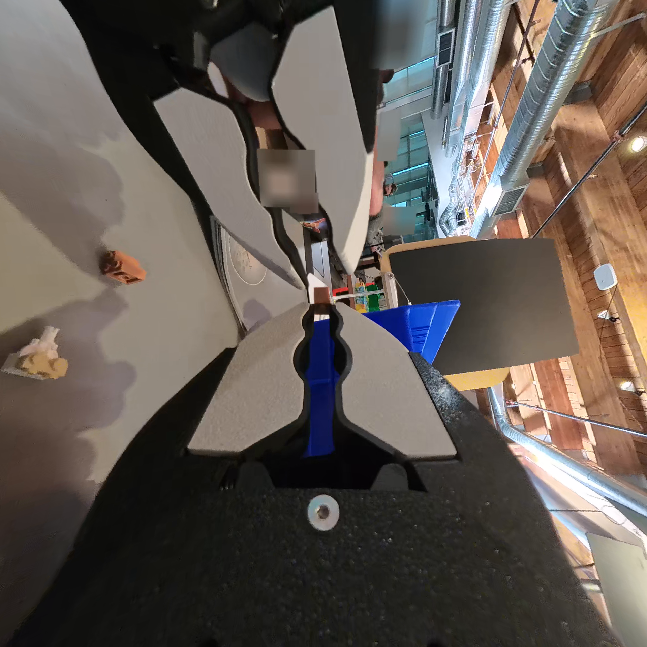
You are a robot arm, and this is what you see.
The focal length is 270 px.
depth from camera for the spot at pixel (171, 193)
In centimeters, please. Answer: ~23.8 cm
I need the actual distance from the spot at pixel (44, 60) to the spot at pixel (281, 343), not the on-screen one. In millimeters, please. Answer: ~228 mm
